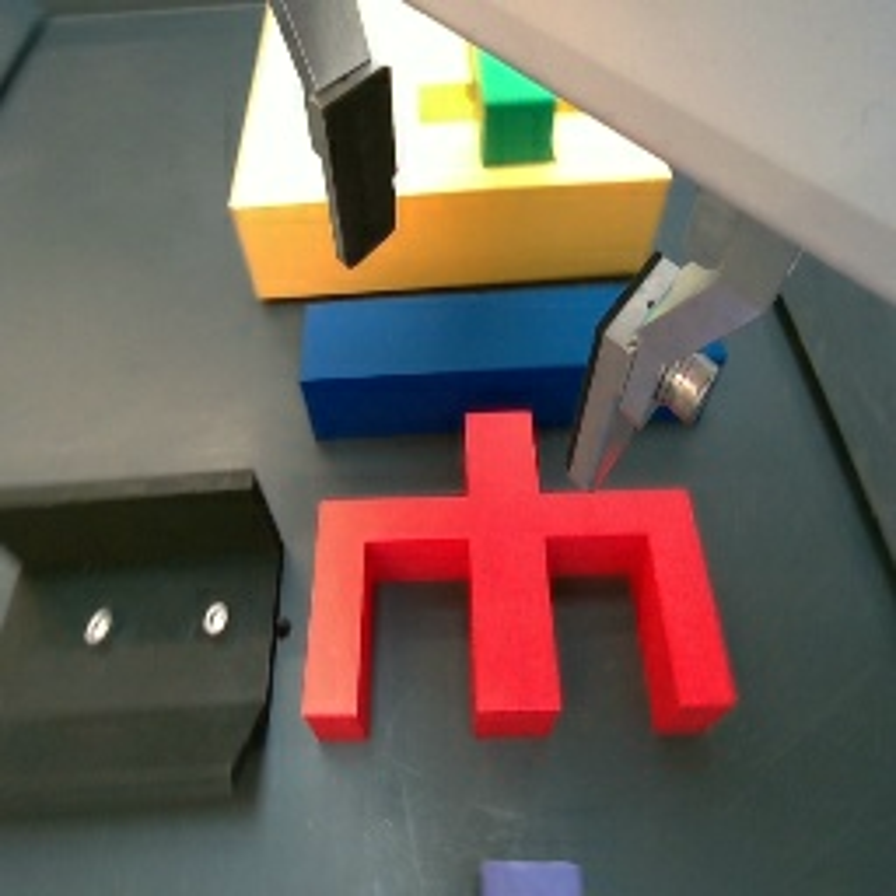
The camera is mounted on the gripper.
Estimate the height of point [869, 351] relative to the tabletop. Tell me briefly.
Point [869, 351] is 3 cm above the tabletop.
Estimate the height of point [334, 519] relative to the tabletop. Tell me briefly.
Point [334, 519] is 3 cm above the tabletop.
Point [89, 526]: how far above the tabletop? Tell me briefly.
Measured up from the tabletop, point [89, 526] is at 3 cm.
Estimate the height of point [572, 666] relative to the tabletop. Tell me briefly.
Measured up from the tabletop, point [572, 666] is at 0 cm.
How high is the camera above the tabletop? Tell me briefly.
The camera is 23 cm above the tabletop.
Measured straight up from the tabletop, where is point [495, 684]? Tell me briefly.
Measured up from the tabletop, point [495, 684] is at 3 cm.
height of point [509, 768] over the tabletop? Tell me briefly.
Measured up from the tabletop, point [509, 768] is at 0 cm.
